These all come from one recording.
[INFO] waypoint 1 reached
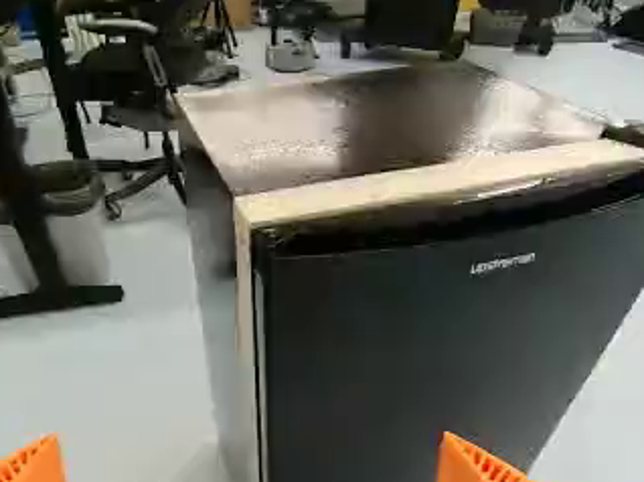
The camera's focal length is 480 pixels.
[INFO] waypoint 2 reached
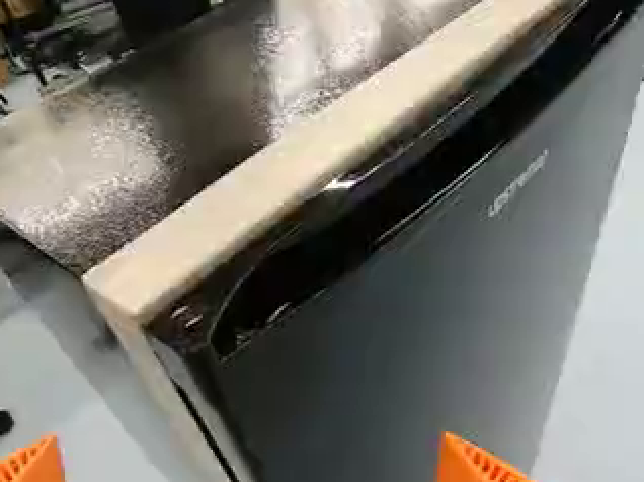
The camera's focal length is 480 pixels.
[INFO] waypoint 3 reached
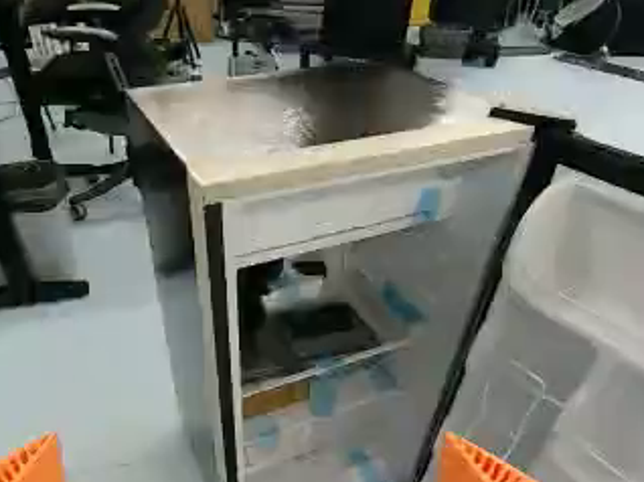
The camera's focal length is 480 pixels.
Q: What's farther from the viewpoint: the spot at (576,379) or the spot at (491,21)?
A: spot at (491,21)
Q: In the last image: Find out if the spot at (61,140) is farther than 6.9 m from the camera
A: no
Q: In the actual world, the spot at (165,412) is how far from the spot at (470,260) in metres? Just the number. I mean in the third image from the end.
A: 0.96
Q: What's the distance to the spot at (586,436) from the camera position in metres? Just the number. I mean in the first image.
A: 1.20
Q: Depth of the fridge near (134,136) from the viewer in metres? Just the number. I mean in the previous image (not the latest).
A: 0.33
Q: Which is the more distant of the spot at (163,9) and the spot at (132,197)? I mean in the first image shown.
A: spot at (132,197)
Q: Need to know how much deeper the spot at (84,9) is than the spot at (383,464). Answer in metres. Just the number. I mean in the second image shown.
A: 3.93
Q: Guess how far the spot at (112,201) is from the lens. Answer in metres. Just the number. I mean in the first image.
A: 1.99
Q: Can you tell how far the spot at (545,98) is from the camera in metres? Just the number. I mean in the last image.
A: 3.98
